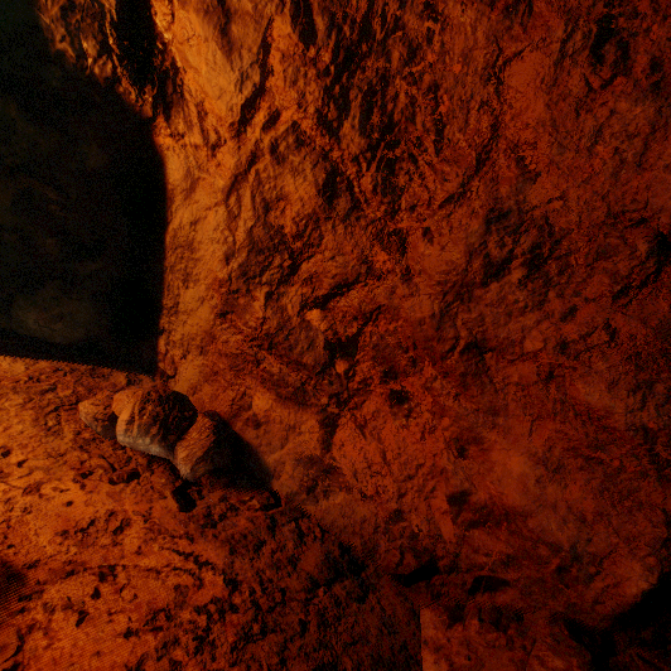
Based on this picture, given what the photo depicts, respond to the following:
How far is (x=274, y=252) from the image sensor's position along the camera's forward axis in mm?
1585

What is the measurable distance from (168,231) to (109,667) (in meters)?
1.58

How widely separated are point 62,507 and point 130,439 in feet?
1.11

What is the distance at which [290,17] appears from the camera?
4.57ft

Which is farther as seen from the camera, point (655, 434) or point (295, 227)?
point (295, 227)

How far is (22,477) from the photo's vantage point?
1276 mm

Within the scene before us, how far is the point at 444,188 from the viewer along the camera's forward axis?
54.7 inches

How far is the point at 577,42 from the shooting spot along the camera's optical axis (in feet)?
3.91

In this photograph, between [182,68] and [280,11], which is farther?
[182,68]

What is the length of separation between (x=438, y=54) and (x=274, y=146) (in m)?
0.64

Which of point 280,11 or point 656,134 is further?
point 280,11

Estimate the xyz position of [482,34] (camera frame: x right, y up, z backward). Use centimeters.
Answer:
(45, 94, -125)

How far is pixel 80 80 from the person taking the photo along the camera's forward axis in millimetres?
1542

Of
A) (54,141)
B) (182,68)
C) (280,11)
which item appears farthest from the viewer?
(54,141)

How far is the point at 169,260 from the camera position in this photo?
1.87 meters

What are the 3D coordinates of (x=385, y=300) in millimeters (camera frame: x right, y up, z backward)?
(177, 130, -1481)

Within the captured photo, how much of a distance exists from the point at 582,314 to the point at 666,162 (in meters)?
0.46

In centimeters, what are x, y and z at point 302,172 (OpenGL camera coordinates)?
(-13, 62, -151)

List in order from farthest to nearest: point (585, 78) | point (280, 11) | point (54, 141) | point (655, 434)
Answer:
1. point (54, 141)
2. point (280, 11)
3. point (585, 78)
4. point (655, 434)

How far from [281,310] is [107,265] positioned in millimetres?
1023

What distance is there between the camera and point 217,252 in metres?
1.68

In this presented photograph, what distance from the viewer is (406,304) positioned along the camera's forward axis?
4.77 feet

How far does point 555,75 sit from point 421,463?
4.25ft
